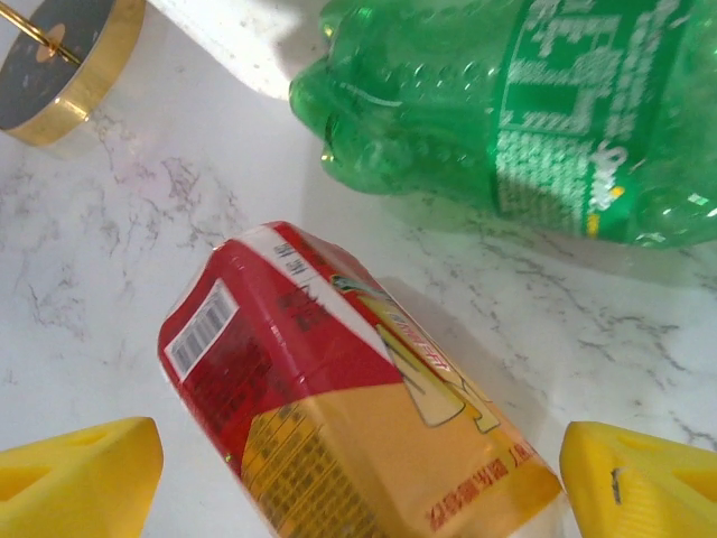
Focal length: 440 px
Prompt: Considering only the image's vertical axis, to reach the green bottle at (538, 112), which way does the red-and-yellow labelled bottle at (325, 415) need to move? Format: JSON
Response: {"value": "up"}

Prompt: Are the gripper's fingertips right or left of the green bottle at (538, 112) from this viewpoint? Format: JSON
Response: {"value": "left"}

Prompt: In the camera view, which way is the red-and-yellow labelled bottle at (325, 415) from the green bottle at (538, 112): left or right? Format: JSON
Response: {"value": "left"}

